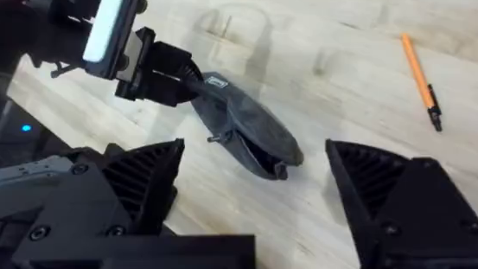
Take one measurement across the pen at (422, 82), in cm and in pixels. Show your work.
Physical size: about 14.3 cm
Opposite edges: (403, 33), (441, 129)
Size in the image = sqrt((441 - 403)^2 + (129 - 33)^2) = 103 px
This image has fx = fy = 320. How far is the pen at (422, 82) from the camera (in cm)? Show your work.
Distance from the camera = focal length * physical size / size in the image = 320 * 14.3 / 103 = 44.4 cm
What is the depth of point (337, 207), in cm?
46.2
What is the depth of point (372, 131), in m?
0.454
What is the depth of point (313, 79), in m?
0.502
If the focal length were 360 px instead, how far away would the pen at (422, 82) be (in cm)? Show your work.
Distance from the camera = focal length * physical size / size in the image = 360 * 14.3 / 103 = 50.0 cm
